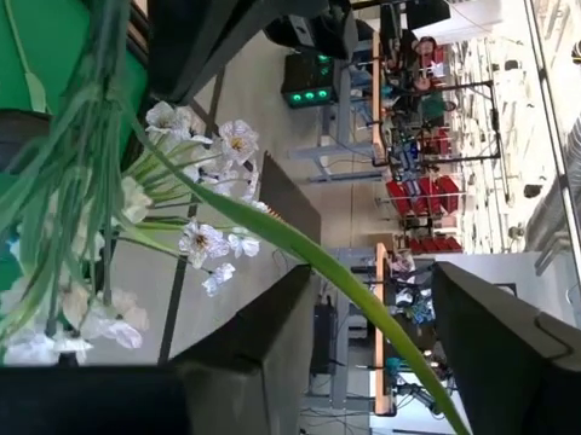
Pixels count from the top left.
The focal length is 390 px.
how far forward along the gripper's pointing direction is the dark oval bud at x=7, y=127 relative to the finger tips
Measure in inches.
3.4
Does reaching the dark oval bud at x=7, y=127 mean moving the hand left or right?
left
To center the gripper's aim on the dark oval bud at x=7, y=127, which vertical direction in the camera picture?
up
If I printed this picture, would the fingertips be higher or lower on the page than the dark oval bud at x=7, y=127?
lower
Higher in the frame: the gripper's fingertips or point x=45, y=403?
the gripper's fingertips
